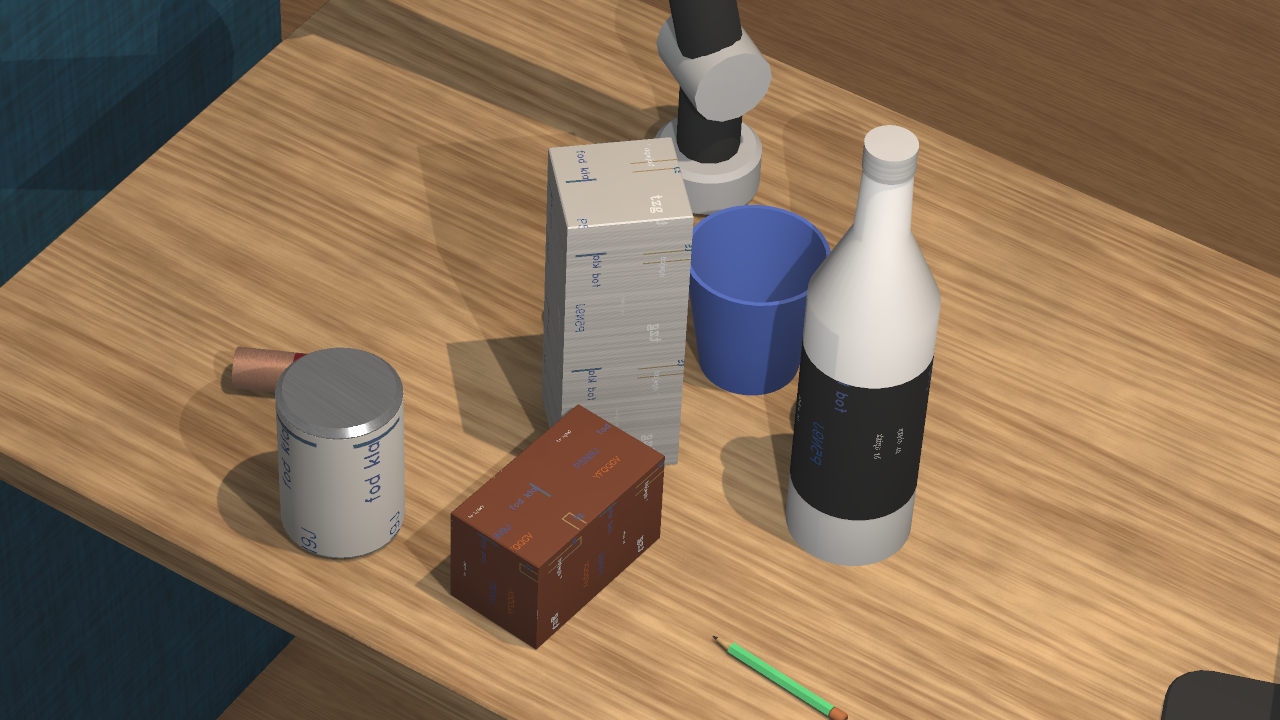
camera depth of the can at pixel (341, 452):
6.8 ft
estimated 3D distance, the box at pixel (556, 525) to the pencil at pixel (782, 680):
0.5 ft
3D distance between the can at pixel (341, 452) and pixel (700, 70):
1.2 ft
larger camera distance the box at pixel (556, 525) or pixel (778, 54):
Pixel (778, 54)
